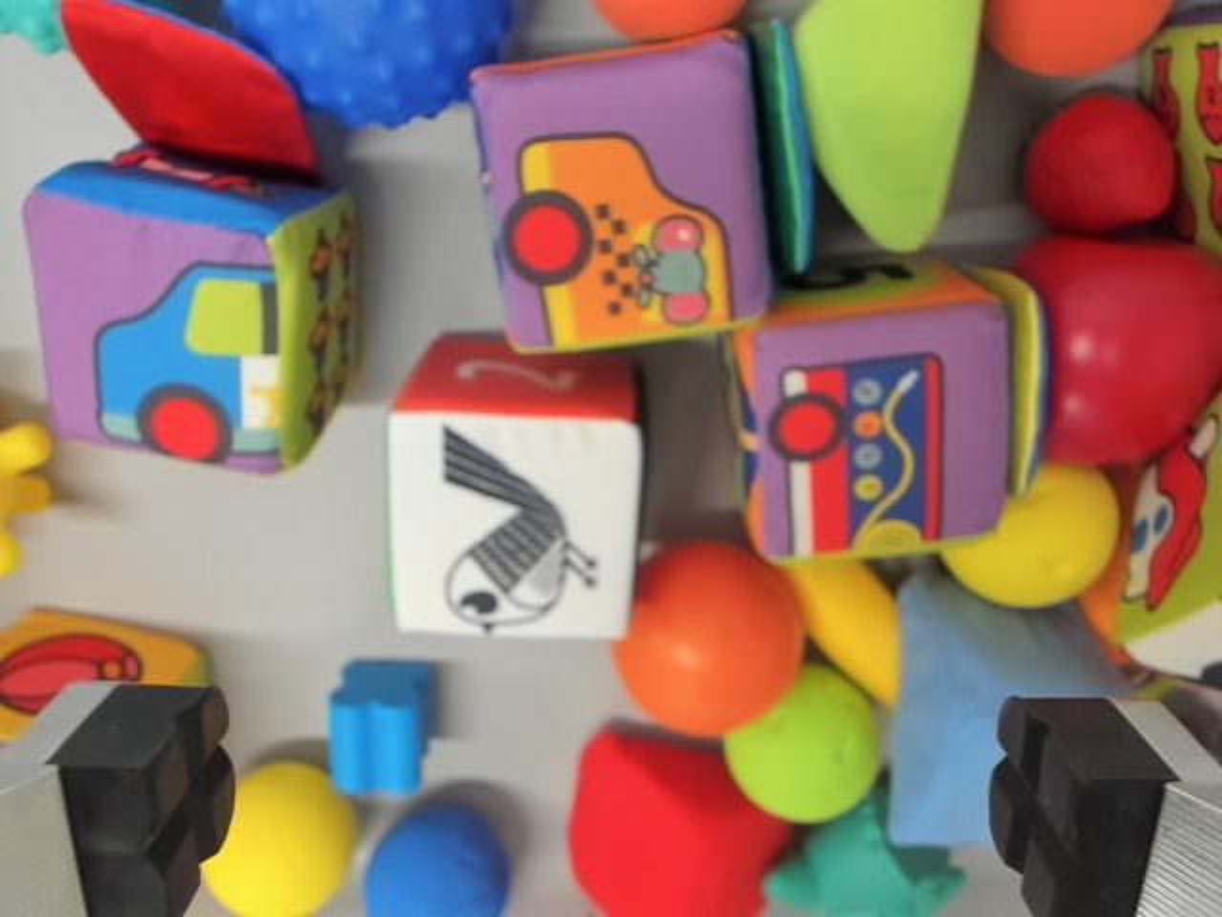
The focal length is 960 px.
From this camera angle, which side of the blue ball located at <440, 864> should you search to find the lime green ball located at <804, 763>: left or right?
Right.
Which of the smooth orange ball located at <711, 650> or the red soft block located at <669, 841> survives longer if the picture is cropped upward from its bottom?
The smooth orange ball.
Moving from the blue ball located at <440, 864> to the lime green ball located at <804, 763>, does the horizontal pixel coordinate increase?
Yes.
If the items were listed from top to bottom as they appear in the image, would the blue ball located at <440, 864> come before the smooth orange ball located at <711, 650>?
No.
